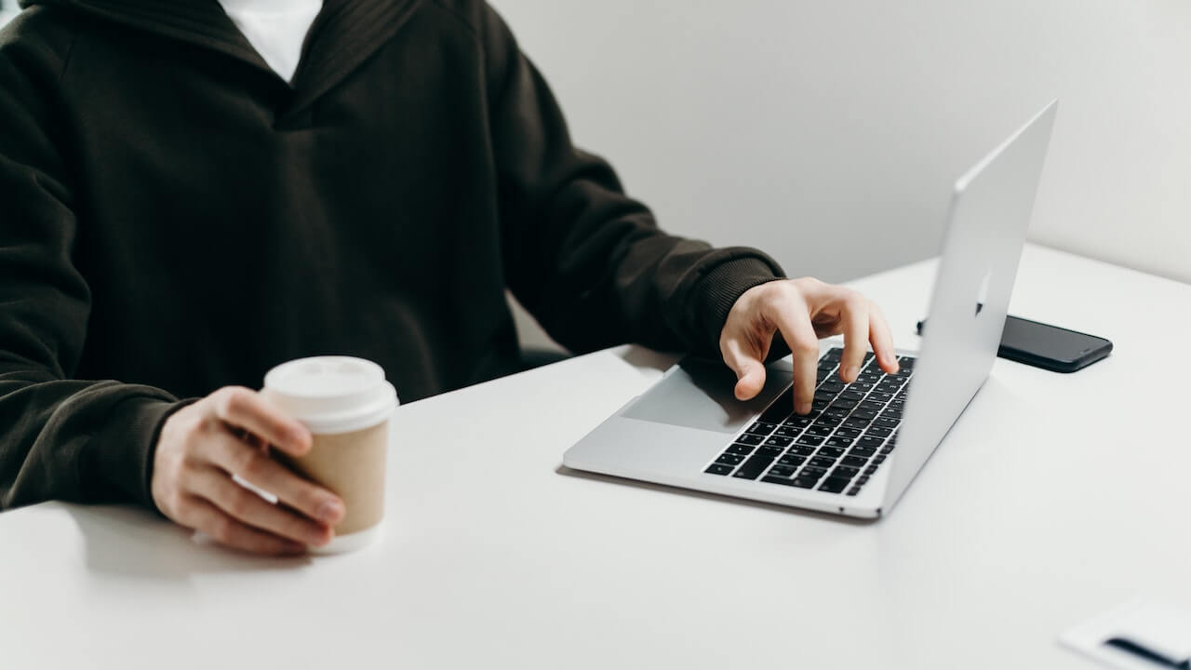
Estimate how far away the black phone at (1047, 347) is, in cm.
101.3
